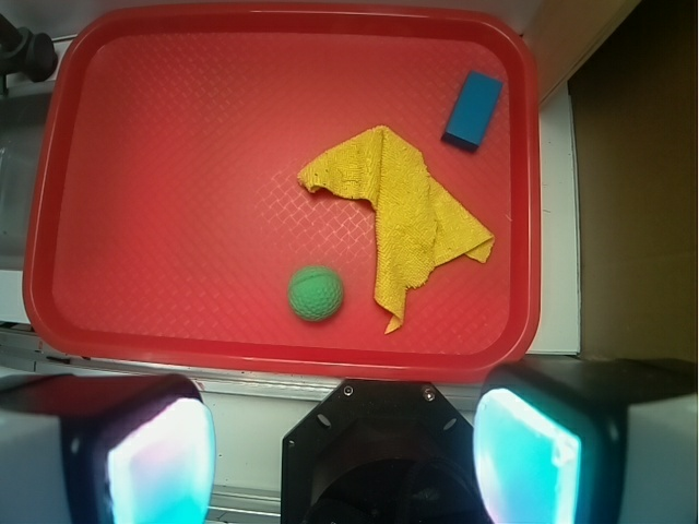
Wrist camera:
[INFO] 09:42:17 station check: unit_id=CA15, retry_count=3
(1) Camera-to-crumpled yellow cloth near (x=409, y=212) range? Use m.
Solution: About 0.280 meters.
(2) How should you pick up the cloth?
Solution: Pinch a raised fold gently and lift it slowly so it doesn't slip from your fingers.
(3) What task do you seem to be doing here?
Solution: Picking up objects from a tray
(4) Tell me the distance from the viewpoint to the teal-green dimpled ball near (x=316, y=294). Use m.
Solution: About 0.252 meters.
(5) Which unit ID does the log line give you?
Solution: CA15
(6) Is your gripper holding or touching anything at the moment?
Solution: No, your gripper is open and there is nothing between its fingers.
